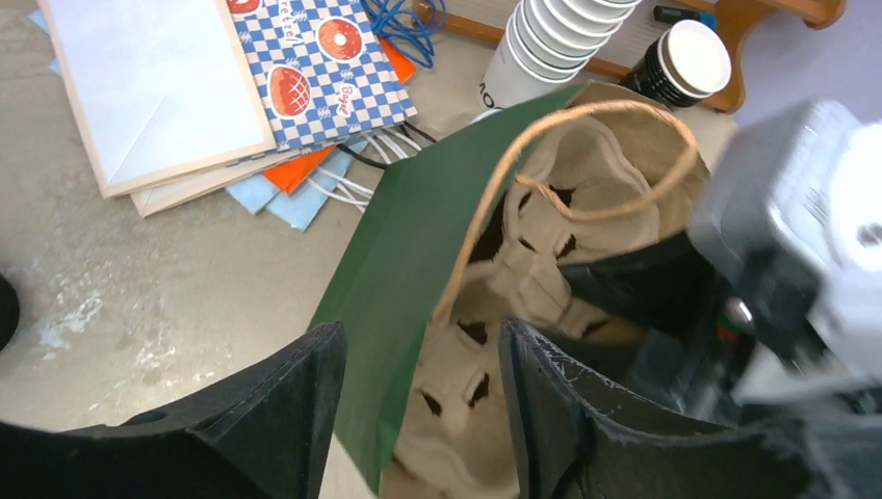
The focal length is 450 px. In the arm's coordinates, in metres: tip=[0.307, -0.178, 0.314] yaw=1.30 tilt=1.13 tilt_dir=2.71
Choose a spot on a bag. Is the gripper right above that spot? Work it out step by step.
Bag: at (409, 291)
Going straight down, the gripper lands at: (392, 340)
Error right in the image ≈ 0.009 m
Error up in the image ≈ 0.023 m
Image right, in the arm's axes = (cos(yaw), sin(yaw)) = (cos(1.30), sin(1.30)) = (0.267, 0.964)
Image up, in the arm's axes = (-sin(yaw), cos(yaw)) = (-0.964, 0.267)
Move = error right × image right + error up × image up = 0.009 × (0.267, 0.964) + 0.023 × (-0.964, 0.267) = (-0.020, 0.015) m
Target = tip + move = (0.307, -0.178) + (-0.020, 0.015) = (0.287, -0.163) m
Distance to move = √((-0.020)² + 0.015²) = 0.025 m
Lined up (within 0.02 m)? 0.025 ≥ 0.02, so no
